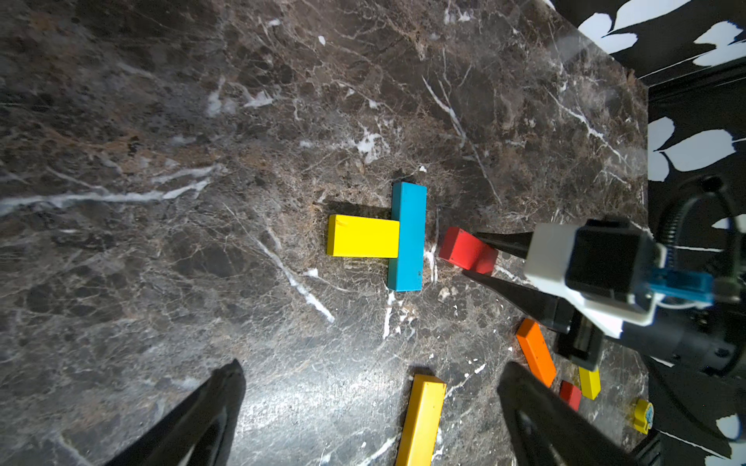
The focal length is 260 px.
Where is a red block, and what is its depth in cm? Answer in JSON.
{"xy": [464, 251], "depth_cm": 23.9}
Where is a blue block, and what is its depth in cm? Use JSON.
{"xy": [410, 195], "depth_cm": 23.3}
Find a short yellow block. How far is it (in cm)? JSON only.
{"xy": [594, 385], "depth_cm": 40.6}
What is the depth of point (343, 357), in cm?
21.6
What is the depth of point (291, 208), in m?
0.196
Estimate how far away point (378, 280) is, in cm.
23.3
